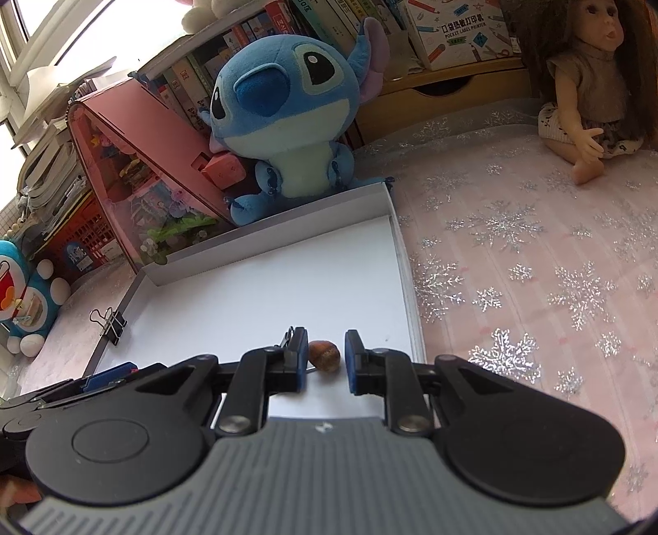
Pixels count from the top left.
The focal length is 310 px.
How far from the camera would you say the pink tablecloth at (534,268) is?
16.5 centimeters

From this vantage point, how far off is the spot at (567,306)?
13.7 centimeters

